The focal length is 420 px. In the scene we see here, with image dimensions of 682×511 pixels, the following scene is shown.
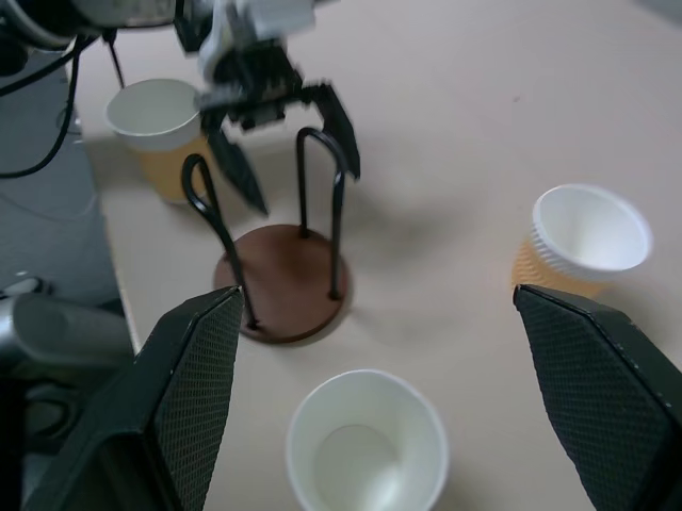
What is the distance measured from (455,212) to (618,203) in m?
0.13

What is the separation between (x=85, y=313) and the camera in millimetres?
490

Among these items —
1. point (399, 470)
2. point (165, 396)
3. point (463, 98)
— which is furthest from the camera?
point (463, 98)

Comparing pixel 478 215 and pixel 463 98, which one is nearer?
pixel 478 215

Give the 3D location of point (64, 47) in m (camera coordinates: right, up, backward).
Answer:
(-0.197, 0.154, -0.304)

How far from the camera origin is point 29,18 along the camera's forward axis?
10.90 inches

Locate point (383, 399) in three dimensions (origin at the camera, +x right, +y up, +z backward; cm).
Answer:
(2.5, -7.7, -23.4)

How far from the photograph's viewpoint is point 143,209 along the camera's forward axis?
0.37 metres

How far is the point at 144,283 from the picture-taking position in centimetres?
32.7

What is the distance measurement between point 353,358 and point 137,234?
206 millimetres

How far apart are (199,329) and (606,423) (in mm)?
70

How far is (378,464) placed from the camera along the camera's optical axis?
26.3 centimetres

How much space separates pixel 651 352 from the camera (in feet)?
0.22

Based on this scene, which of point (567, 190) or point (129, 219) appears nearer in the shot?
point (567, 190)

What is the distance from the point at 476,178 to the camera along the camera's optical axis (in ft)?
1.31

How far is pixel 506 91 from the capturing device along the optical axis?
0.48 meters

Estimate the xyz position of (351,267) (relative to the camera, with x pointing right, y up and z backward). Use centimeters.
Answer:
(1.1, -0.7, -34.1)

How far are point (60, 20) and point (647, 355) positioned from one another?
0.36 metres

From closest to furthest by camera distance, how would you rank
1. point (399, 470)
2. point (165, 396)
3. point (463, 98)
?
point (165, 396), point (399, 470), point (463, 98)

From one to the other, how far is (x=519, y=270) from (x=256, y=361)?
20.0cm

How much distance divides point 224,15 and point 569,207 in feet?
0.83

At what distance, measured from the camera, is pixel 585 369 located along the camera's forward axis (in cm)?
7.6

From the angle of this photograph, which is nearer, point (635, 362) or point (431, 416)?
point (635, 362)
